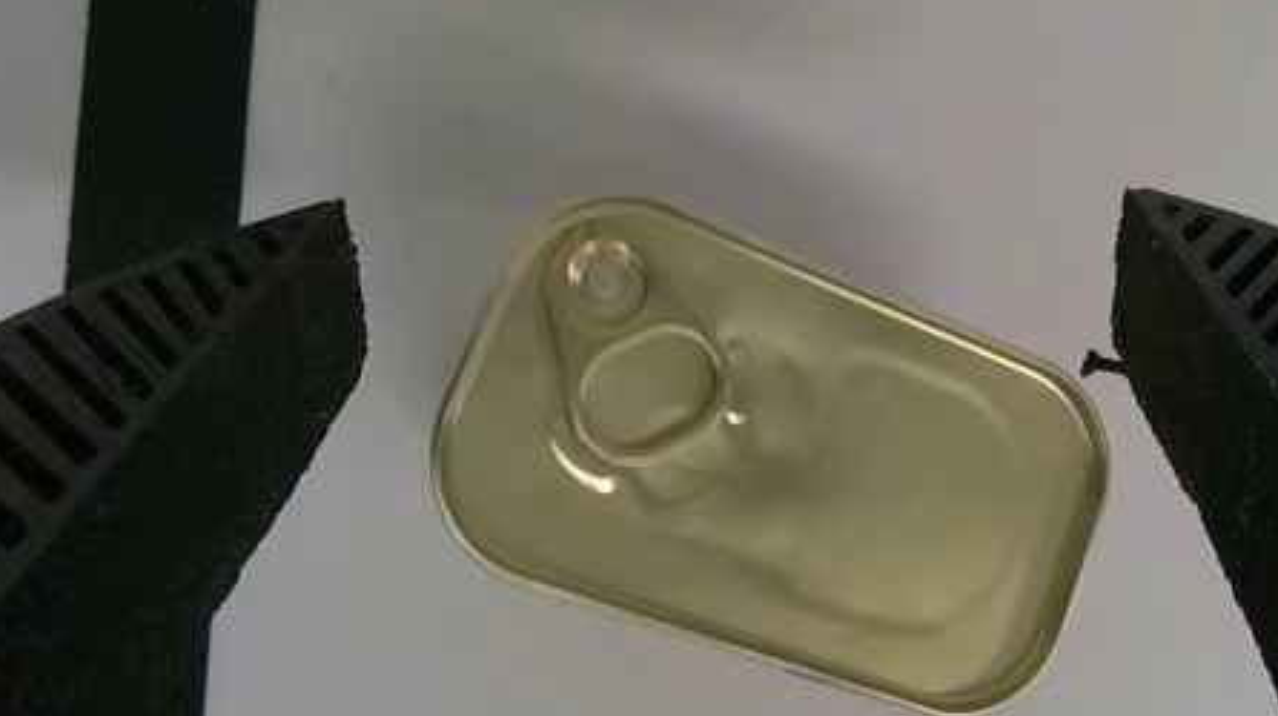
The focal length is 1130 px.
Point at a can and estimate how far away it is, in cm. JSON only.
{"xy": [703, 439], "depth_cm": 20.3}
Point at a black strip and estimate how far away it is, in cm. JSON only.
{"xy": [167, 52], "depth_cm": 18.1}
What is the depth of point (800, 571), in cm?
20.7
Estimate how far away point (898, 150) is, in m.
0.221
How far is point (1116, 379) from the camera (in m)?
0.233
